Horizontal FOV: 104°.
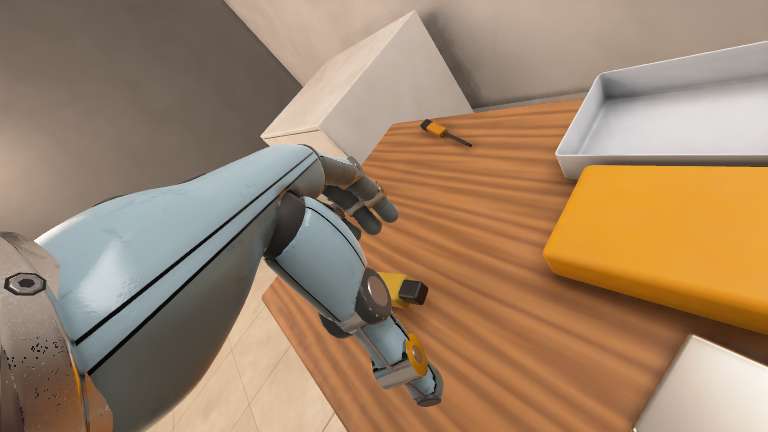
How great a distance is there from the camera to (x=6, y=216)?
2.232 metres

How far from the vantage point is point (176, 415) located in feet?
7.106

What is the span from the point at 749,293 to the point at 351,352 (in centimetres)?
49.2

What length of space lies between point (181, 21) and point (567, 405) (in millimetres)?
3542

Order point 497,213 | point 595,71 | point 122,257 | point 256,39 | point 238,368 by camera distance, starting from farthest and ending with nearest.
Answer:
point 256,39, point 238,368, point 595,71, point 497,213, point 122,257

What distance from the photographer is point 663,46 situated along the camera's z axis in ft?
3.848

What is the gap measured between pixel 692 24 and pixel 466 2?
876 millimetres

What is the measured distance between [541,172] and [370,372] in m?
0.436

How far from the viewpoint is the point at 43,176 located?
2.305m

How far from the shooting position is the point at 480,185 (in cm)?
58.9

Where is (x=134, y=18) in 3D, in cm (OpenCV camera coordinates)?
(-200.8, -158.9, 244.8)

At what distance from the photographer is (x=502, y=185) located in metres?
0.554

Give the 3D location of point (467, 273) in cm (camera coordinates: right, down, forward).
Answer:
(13.4, 9.2, 48.7)

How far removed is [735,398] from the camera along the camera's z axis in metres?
0.244

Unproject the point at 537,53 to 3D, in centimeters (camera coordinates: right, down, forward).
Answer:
(74.9, -79.3, 148.4)

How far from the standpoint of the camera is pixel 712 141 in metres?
0.377

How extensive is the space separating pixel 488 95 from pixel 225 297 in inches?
82.11

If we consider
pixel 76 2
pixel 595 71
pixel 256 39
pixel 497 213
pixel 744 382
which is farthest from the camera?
pixel 256 39

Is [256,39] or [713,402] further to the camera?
[256,39]

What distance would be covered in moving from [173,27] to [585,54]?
3095 millimetres

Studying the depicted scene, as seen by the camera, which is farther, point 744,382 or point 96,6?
point 96,6

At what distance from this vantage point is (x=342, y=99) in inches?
54.20

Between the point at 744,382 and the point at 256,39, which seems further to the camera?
the point at 256,39
